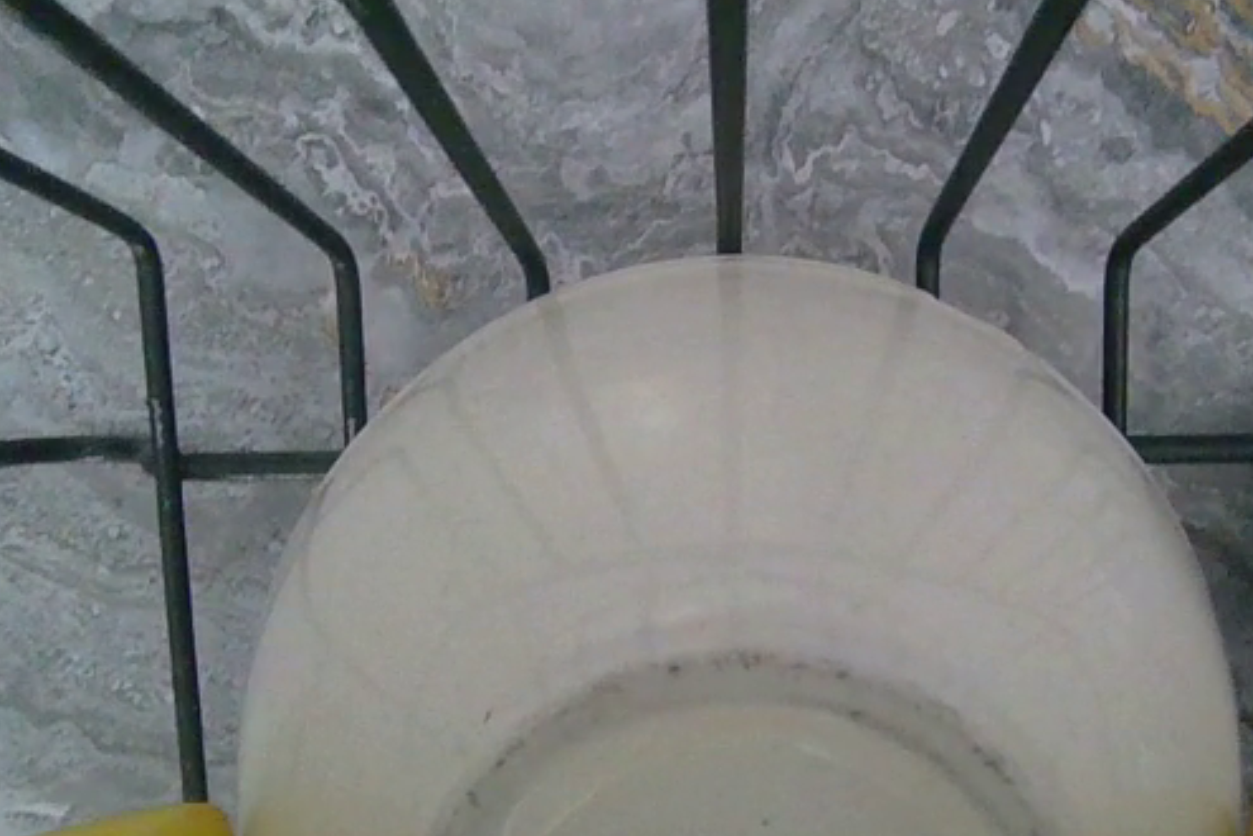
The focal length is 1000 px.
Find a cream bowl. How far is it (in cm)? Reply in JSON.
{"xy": [735, 639], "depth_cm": 7.2}
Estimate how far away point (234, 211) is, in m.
0.151
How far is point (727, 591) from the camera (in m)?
0.073
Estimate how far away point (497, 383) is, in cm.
8.6
